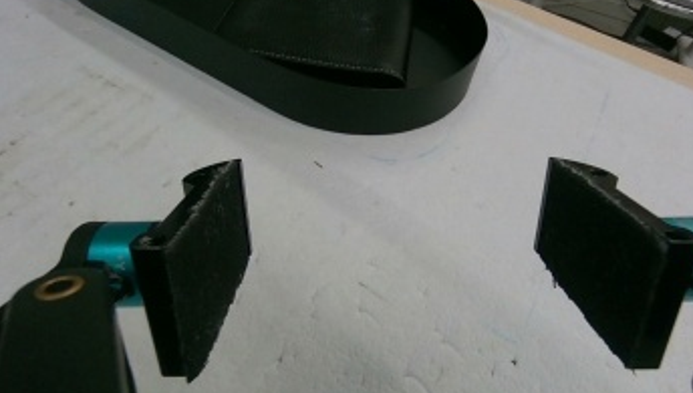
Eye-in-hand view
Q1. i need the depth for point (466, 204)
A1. Around 208 millimeters

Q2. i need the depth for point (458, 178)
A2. Around 219 millimeters

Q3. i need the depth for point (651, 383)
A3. Around 160 millimeters

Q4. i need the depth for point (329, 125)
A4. Around 227 millimeters

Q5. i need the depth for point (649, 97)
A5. Around 284 millimeters

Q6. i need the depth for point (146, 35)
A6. Around 259 millimeters

